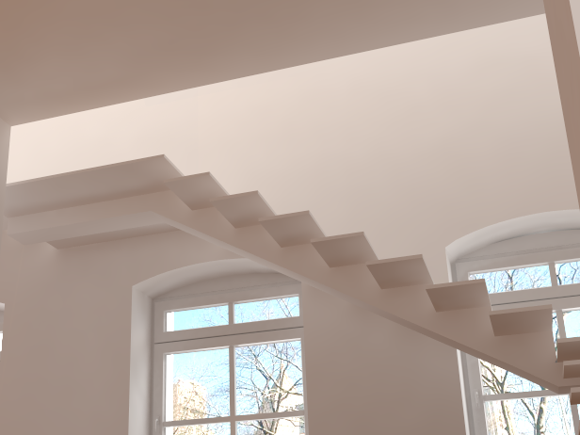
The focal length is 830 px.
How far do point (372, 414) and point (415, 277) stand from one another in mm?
1110

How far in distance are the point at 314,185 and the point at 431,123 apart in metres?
0.92

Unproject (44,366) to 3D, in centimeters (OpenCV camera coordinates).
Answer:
(-183, 111, 611)

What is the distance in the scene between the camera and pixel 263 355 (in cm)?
790

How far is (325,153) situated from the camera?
20.0 feet

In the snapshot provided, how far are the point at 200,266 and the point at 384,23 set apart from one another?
93.4 inches

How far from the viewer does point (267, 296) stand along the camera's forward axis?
6173mm

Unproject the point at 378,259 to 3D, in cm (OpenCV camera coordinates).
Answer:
(52, 25, 493)

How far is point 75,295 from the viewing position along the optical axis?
6264 mm

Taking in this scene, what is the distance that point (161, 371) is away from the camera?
6.19 m

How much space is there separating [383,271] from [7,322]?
10.7ft

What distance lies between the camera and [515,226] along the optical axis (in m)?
5.66

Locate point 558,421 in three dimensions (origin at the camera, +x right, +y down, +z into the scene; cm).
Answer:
(222, 169, 696)

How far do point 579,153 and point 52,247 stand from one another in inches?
211

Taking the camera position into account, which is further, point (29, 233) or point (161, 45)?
point (29, 233)

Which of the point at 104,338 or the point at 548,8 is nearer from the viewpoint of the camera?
the point at 548,8

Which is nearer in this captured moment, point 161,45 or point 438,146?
point 161,45

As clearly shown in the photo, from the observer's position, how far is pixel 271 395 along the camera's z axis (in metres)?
7.73

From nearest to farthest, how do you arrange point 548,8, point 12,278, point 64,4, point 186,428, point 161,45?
1. point 548,8
2. point 64,4
3. point 161,45
4. point 12,278
5. point 186,428

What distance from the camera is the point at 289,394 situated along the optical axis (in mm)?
7680

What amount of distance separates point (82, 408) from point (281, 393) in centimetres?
232

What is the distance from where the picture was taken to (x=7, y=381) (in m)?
6.16

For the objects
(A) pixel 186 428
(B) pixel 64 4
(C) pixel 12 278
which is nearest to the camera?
(B) pixel 64 4
